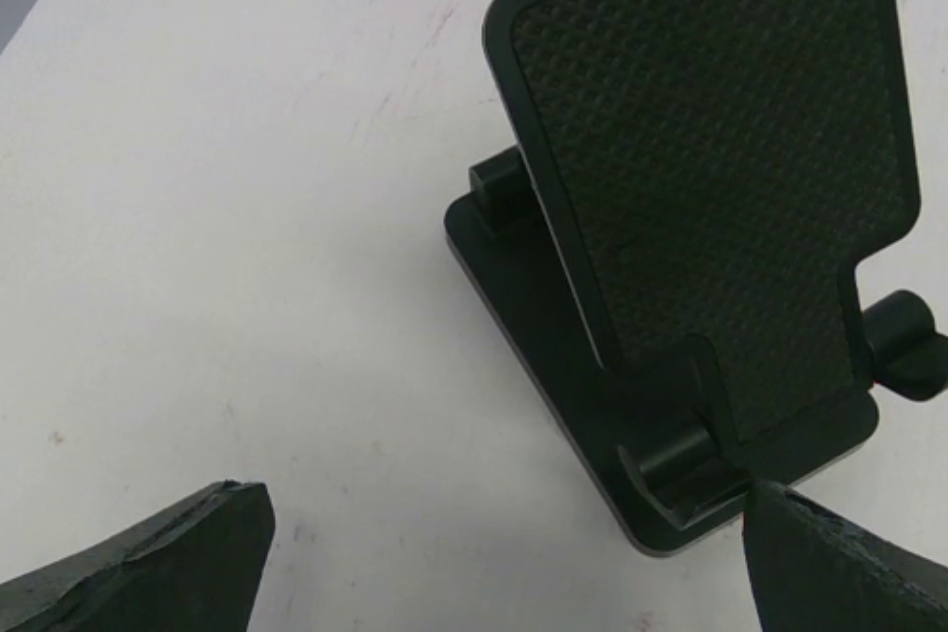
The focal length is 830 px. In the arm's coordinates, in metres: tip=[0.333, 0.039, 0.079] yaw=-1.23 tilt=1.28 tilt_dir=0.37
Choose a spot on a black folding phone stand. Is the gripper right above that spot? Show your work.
Black folding phone stand: at (696, 191)
Spot straight below the gripper: (523, 577)
Offset right in the picture ≈ 0.036 m
Offset up in the picture ≈ 0.050 m
Picture right, in the arm's axes = (cos(yaw), sin(yaw)) = (cos(-1.23), sin(-1.23)) = (0.334, -0.942)
Picture up, in the arm's axes = (-sin(yaw), cos(yaw)) = (0.942, 0.334)
Move = offset right × picture right + offset up × picture up = 0.036 × (0.334, -0.942) + 0.050 × (0.942, 0.334) = (0.059, -0.017) m
New position = tip + move = (0.333, 0.039) + (0.059, -0.017) = (0.392, 0.022) m
Length of the move = √(0.059² + (-0.017)²) = 0.061 m
Lined up (within 0.02 m)? 0.061 ≥ 0.02, so no
